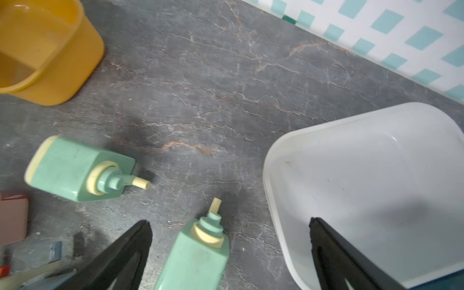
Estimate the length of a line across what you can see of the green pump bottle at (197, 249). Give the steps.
Actual size ≈ 5.2 cm
Endpoints: (175, 239), (227, 263)
Size in the image = √((227 - 175)² + (263 - 239)²) = 57 px
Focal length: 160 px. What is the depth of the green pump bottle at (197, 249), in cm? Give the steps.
Depth = focal length × actual size / size in the image = 160 × 5.2 / 57 = 14.6 cm
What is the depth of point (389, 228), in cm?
22.5
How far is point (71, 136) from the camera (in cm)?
25.5
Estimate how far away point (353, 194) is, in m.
0.236
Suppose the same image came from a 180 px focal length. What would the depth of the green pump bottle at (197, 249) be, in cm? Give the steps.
Depth = focal length × actual size / size in the image = 180 × 5.2 / 57 = 16.4 cm
